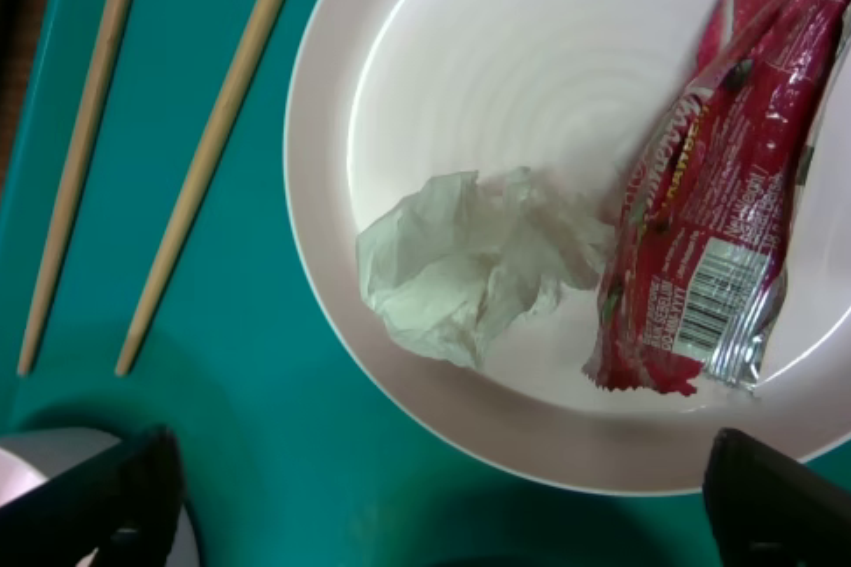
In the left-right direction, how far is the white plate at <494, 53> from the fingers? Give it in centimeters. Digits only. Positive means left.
-1.6
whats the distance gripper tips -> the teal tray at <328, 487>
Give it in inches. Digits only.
4.8
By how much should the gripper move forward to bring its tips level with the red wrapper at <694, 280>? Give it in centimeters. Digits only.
6.0
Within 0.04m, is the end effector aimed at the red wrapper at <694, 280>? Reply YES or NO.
NO
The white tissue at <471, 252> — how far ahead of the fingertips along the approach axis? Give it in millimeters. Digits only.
58
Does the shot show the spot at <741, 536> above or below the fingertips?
below
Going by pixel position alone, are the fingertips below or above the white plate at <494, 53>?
below
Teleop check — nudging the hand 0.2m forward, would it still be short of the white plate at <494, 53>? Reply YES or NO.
NO
